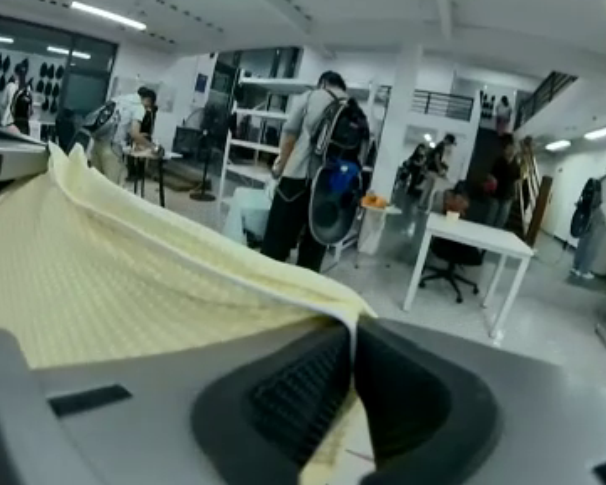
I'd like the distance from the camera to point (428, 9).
roughly 1.707 metres

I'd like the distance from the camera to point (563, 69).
roughly 1.313 metres

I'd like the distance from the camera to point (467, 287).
roughly 2.381 metres

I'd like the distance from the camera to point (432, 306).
roughly 2.033 metres

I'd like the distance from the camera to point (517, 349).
roughly 1.462 metres

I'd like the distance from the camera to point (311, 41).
roughly 2.851 metres

